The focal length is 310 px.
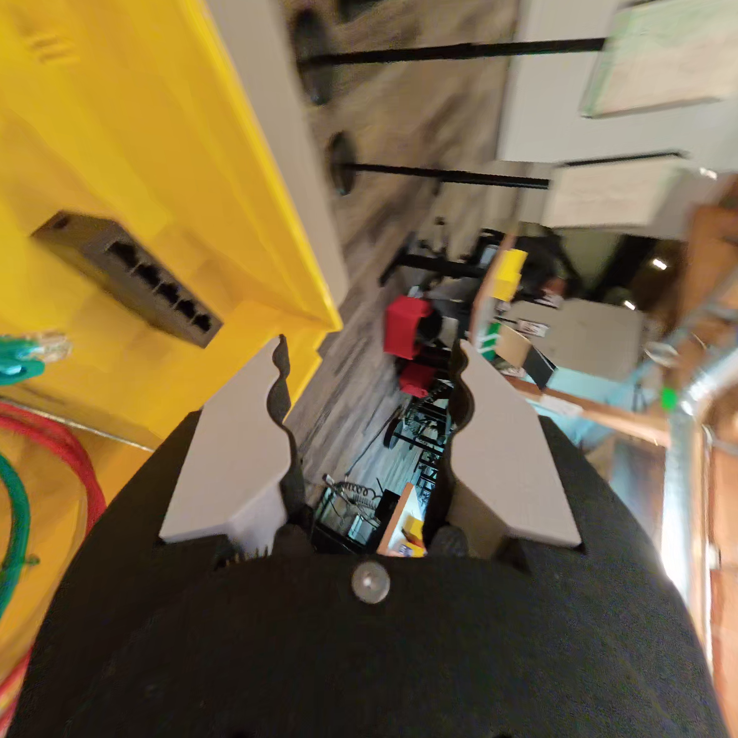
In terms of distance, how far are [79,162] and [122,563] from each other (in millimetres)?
215

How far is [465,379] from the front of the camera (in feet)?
0.340

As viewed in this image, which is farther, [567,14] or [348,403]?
[567,14]

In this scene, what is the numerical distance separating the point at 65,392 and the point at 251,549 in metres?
0.212

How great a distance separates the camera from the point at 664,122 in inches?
115.68

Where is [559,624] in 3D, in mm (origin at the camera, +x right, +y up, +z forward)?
(28, -37, 45)

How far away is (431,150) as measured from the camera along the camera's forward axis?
223.7cm

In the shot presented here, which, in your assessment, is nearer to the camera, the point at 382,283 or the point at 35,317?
the point at 35,317

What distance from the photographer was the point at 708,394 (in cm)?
308.7

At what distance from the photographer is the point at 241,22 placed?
8.52 inches

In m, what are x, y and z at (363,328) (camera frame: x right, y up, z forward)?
(-0.037, 0.286, 2.205)

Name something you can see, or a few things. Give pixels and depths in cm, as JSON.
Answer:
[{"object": "grey switch", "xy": [132, 275], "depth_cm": 16.3}, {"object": "bin", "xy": [160, 120], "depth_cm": 15.1}]

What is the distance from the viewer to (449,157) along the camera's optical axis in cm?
258.4

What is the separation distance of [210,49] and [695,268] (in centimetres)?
673.9

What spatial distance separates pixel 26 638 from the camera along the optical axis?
0.543 feet

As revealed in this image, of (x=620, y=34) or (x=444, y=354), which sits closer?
(x=620, y=34)

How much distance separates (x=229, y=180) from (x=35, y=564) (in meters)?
0.246

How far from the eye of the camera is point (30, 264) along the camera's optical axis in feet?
0.534
